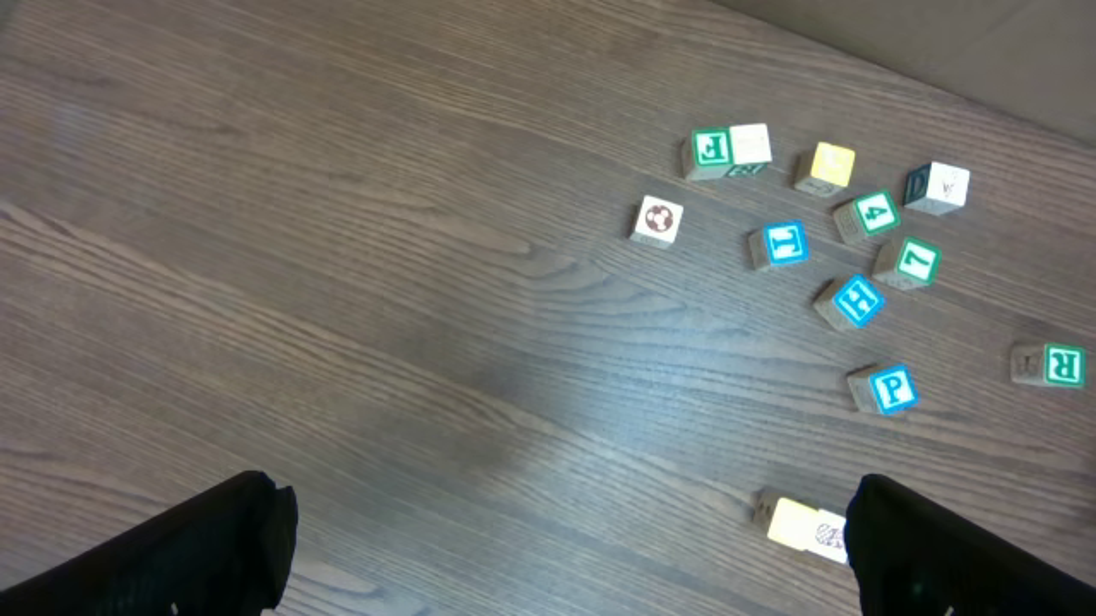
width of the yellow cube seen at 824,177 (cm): 3.7
